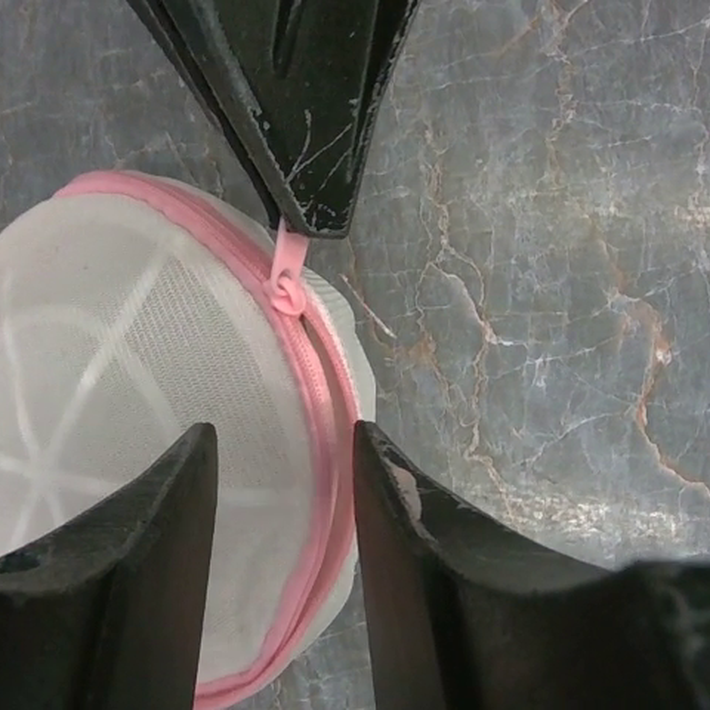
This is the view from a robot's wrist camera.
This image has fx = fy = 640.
left or right to line up w/ the laundry bag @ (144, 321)?
Answer:
Going by the photo, left.
How far does the laundry bag lie from the point of view of this shot?
Answer:
Close to 6.3 in.
